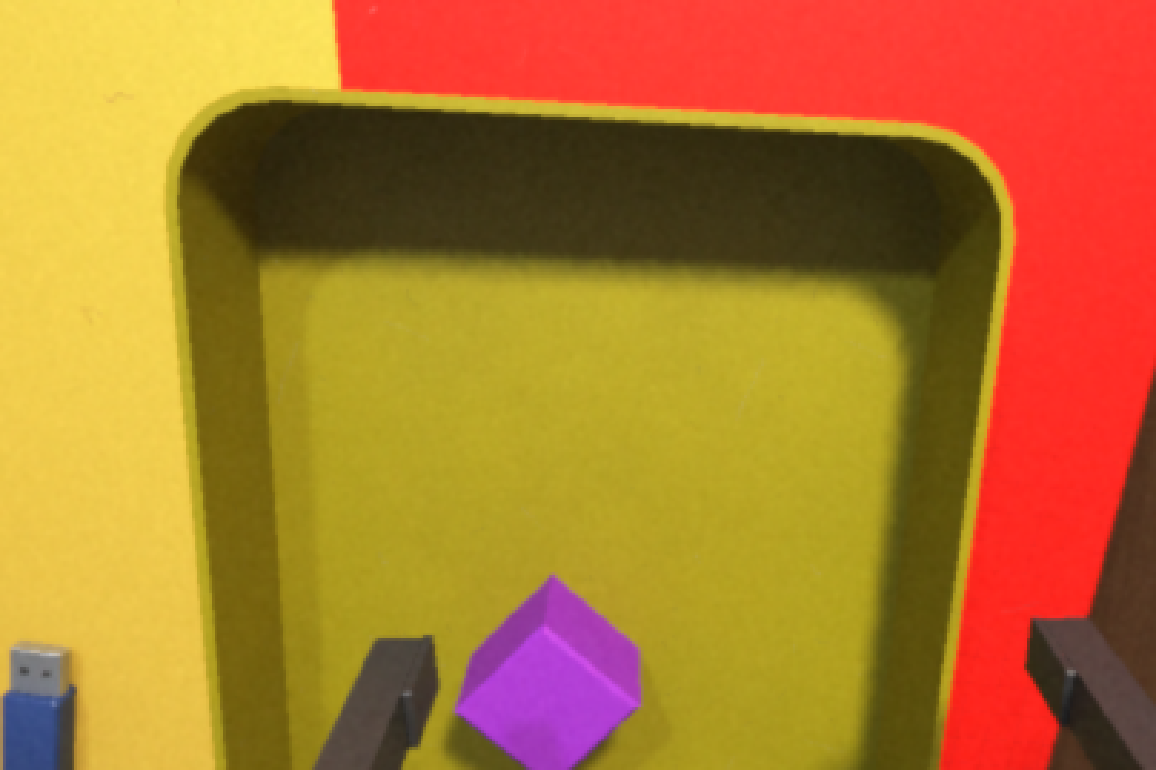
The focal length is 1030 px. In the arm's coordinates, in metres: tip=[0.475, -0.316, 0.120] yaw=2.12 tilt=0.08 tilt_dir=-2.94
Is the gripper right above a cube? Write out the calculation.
Cube: at (550, 682)
Going straight down, the gripper lands at: (701, 494)
Offset right in the picture ≈ -0.036 m
Offset up in the picture ≈ -0.033 m
Picture right, in the arm's axes = (cos(yaw), sin(yaw)) = (cos(2.12), sin(2.12)) = (-0.522, 0.853)
Picture up, in the arm's axes = (-sin(yaw), cos(yaw)) = (-0.853, -0.522)
Move = offset right * picture right + offset up * picture up = -0.036 * (-0.522, 0.853) + (-0.033) * (-0.853, -0.522) = (0.047, -0.013) m
Goal = tip + move = (0.475, -0.316) + (0.047, -0.013) = (0.522, -0.329) m
Length of the move = sqrt(0.047^2 + (-0.013)^2) = 0.049 m
Lined up (within 0.02 m)? 0.049 >= 0.02, so no
